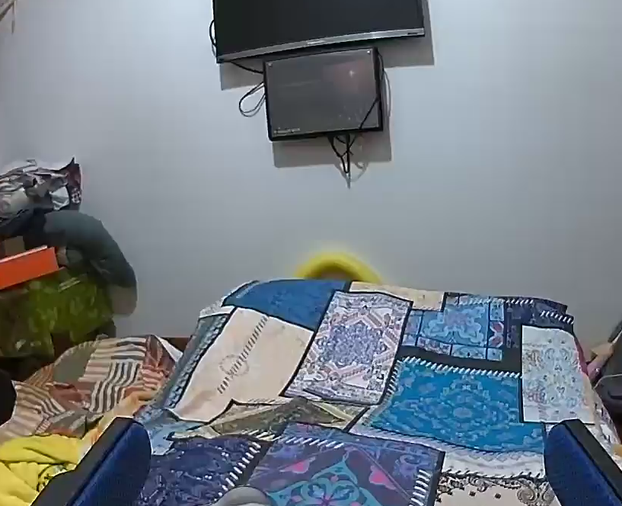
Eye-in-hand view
- I'm wondering how far the surface at 36,79 is from the surface at 157,113.
- ~0.77 m
- I'm wondering how far the surface at 321,206 is from the surface at 334,466.
- ~1.28 m
- I'm wondering how far the surface at 267,500 is from the surface at 577,1.
- ~1.73 m
- Find the depth of the surface at 321,206.
- ~1.69 m
